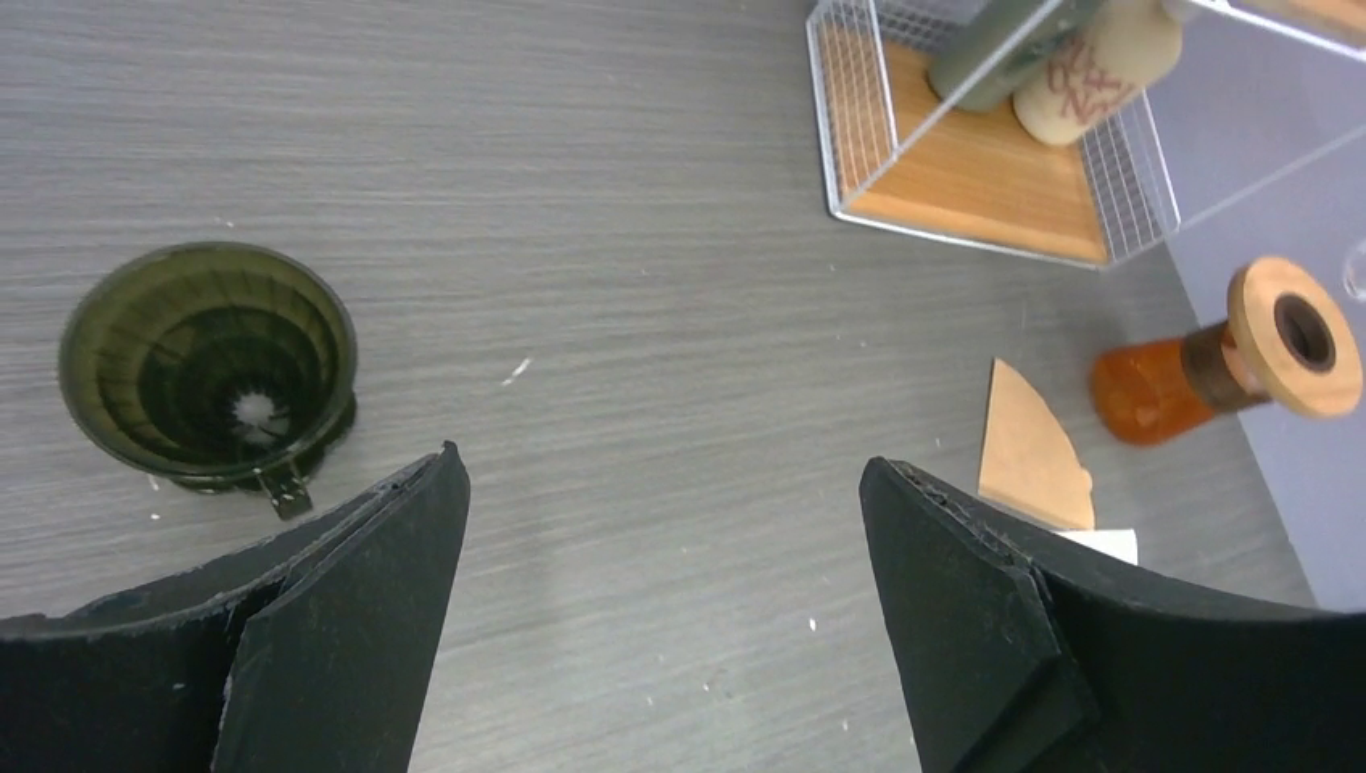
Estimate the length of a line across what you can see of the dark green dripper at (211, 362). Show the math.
Real span ≈ 10.6 cm
Edges: (167, 479), (255, 247)
Apparent span = sqrt((255 - 167)^2 + (479 - 247)^2) = 248 px
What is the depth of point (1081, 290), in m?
0.634
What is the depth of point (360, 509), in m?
0.108
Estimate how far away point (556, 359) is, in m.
0.430
